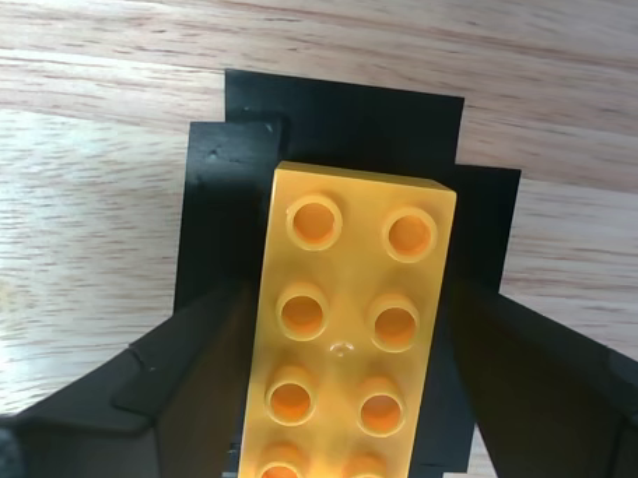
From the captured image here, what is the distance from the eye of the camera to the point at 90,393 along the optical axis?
0.062 m

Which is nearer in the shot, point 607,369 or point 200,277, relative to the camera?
point 607,369

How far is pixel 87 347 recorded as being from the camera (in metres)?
0.127

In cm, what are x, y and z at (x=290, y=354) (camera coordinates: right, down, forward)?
(-0.5, 2.2, 10.5)

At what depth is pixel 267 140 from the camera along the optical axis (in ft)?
0.383

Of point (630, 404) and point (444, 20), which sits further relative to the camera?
point (444, 20)

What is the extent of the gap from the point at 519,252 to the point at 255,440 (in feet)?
0.226

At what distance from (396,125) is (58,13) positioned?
0.075 m

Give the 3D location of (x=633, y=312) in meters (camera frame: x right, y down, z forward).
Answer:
(0.071, 0.016, 0.127)

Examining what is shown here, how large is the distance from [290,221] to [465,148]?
0.149 ft

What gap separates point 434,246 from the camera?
0.099 m

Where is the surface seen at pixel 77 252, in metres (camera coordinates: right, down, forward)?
(-0.054, 0.003, 0.122)

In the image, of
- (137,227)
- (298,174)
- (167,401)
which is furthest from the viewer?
(137,227)

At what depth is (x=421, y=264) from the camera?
0.102 m

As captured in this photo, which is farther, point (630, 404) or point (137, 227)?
point (137, 227)

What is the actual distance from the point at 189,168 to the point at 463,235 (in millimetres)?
61

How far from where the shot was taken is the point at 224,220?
12.0cm

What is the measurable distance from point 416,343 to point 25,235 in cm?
8.7

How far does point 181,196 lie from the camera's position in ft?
0.392

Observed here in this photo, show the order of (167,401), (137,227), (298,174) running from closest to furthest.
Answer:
1. (167,401)
2. (298,174)
3. (137,227)

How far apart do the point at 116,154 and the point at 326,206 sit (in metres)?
0.051

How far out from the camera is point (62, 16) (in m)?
0.111

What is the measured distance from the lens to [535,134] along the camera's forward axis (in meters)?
0.118
